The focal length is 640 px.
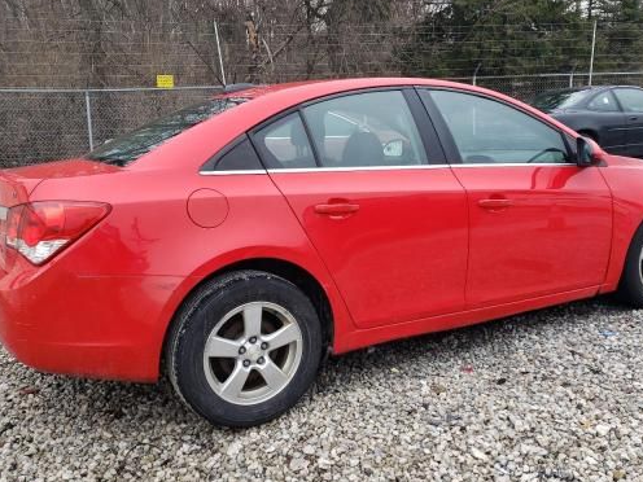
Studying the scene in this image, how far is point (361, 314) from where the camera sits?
301cm

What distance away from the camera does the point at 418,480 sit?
241cm

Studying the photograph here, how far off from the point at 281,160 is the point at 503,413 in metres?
1.52

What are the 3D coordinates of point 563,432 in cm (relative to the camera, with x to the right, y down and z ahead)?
(103, 82, 267)

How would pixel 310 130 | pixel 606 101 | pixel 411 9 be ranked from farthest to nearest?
pixel 411 9 > pixel 606 101 > pixel 310 130

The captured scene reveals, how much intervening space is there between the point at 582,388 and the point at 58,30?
1097cm

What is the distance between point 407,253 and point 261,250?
0.76 metres

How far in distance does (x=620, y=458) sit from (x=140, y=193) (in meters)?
2.18

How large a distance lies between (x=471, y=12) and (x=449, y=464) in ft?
50.2

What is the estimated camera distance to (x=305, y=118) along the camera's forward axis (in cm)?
300

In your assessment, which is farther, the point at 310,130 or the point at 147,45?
the point at 147,45

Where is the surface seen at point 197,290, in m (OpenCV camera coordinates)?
(-0.51, 0.21, 2.64)

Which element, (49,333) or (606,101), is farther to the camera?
(606,101)

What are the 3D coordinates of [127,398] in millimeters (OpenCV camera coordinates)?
(-937, 763, 3122)

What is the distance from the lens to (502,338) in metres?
3.66

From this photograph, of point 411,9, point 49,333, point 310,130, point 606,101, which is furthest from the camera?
point 411,9

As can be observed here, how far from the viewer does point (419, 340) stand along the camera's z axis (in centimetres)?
372

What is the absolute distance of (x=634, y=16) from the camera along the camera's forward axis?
713 inches

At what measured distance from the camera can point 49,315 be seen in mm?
2507

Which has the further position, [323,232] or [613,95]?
[613,95]

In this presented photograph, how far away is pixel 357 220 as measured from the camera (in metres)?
2.91

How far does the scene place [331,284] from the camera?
289cm

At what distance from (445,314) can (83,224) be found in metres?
1.79
